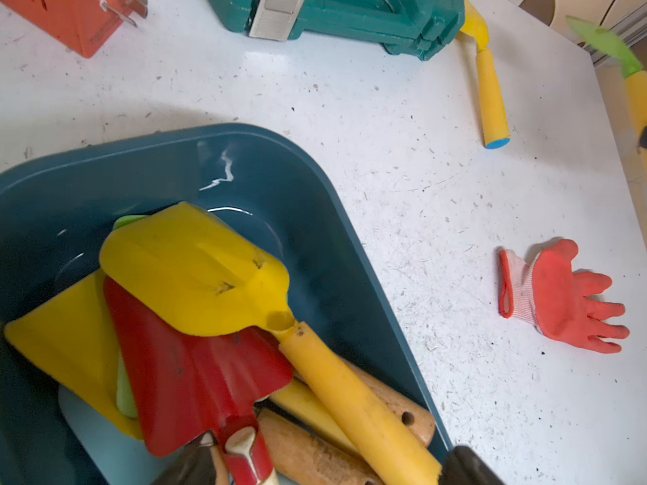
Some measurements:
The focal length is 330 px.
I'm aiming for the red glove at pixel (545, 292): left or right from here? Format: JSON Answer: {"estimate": "right"}
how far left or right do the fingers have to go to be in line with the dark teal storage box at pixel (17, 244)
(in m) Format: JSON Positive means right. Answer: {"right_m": -0.126}
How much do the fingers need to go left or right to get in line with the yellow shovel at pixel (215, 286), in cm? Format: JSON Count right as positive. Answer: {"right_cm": -5.4}
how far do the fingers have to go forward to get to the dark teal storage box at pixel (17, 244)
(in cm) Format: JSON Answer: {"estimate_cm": 6.1}
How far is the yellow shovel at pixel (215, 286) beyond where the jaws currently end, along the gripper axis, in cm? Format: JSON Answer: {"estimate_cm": 7.4}
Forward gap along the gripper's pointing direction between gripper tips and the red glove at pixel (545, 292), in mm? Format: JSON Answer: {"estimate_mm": 255}
